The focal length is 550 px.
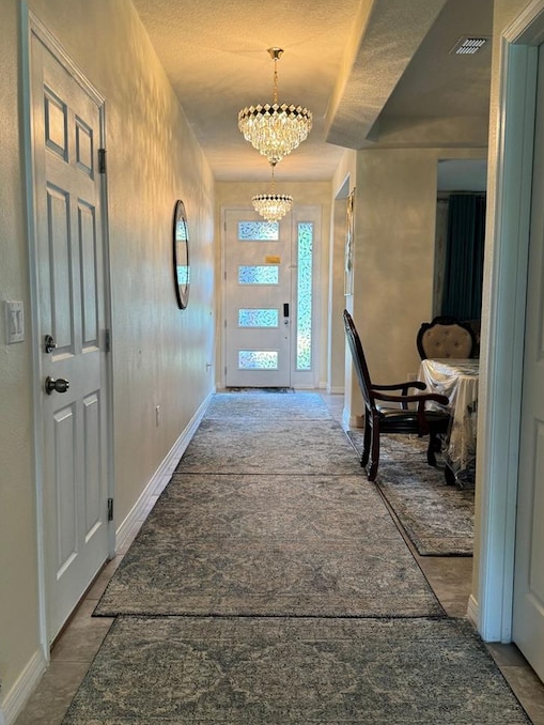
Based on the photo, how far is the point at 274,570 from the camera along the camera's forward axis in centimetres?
238

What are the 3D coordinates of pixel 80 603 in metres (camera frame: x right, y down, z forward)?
(-0.74, 0.93, 2.10)

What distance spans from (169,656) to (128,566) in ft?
2.28

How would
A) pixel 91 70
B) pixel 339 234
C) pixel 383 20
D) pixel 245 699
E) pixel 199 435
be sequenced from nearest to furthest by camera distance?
1. pixel 245 699
2. pixel 91 70
3. pixel 383 20
4. pixel 199 435
5. pixel 339 234

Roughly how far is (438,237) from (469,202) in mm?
582

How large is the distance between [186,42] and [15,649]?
3.22m

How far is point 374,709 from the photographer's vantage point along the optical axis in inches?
61.3

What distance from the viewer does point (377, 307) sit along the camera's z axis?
206 inches

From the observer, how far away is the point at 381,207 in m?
5.13

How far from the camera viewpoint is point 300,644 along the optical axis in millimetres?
1857

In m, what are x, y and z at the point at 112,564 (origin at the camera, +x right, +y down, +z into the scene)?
(-0.72, 0.91, 2.45)

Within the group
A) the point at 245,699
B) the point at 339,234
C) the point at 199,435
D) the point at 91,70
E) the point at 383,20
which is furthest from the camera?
the point at 339,234

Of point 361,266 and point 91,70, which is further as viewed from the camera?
point 361,266

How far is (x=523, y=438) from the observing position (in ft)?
5.95

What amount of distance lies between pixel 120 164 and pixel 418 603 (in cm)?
233

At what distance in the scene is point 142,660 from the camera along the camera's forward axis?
5.80ft

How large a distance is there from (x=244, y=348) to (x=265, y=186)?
2190mm

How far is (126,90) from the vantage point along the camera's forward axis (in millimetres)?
2740

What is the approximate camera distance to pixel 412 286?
522 centimetres

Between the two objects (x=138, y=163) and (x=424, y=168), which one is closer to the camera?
(x=138, y=163)

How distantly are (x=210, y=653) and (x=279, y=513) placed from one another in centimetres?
126

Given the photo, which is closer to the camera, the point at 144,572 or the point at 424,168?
the point at 144,572

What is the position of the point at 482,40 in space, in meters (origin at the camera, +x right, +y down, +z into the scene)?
(1.28, -1.96, 3.34)
